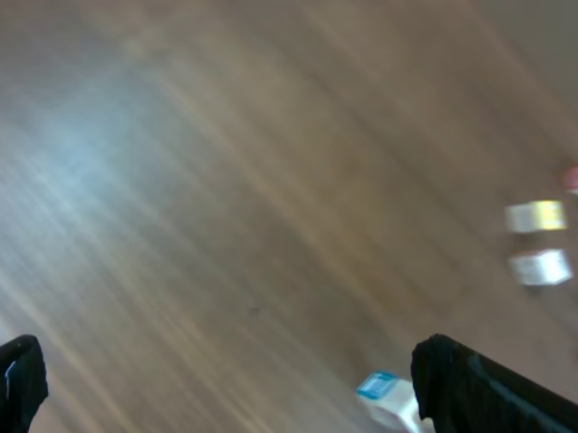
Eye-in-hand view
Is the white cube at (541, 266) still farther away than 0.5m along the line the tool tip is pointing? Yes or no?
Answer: no
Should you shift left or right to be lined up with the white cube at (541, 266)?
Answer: right
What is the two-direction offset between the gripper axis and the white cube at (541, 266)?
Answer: right by 0.309m and down by 0.144m
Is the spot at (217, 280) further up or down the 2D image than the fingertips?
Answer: up
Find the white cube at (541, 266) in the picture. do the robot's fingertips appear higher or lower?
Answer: lower
